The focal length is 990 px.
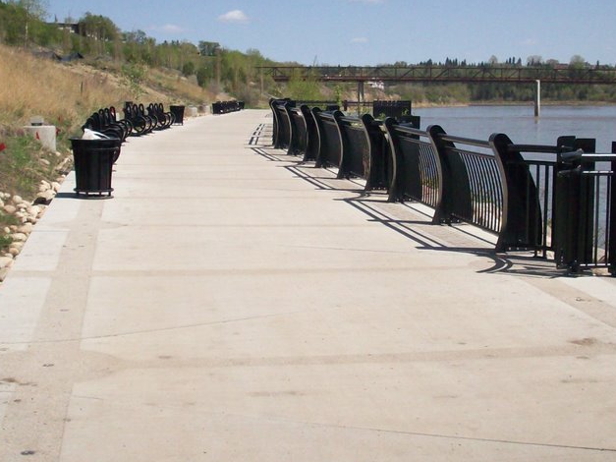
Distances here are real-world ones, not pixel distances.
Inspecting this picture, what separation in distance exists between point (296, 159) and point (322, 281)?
1505 cm

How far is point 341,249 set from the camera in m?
10.5

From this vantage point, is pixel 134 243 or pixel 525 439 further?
pixel 134 243

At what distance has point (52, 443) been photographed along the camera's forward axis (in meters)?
5.01

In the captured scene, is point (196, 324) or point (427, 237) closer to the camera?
point (196, 324)

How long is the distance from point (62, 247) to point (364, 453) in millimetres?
6225

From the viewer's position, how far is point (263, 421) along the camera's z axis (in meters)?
5.34

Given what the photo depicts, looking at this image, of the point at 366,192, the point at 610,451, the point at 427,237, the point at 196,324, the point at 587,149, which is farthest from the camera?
the point at 366,192

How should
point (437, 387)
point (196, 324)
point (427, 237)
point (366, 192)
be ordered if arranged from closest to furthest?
point (437, 387) → point (196, 324) → point (427, 237) → point (366, 192)

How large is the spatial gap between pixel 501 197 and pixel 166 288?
4.61 m

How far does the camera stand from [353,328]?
722 centimetres

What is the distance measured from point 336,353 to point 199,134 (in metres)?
29.3

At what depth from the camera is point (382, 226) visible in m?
12.2

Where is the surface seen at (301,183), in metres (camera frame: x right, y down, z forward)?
(-0.12, -0.85, 17.53)

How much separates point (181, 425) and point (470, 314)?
307cm

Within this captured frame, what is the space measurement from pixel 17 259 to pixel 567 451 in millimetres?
6300

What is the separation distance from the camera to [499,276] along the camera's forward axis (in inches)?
355

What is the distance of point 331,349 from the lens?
668cm

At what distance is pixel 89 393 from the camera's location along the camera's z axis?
5766 millimetres

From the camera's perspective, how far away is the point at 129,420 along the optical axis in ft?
17.6

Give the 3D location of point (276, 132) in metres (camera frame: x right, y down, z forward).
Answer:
(-0.94, -2.97, 29.59)

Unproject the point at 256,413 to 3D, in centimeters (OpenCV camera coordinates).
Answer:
(-28, 100, 546)

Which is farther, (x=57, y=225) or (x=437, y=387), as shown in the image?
(x=57, y=225)
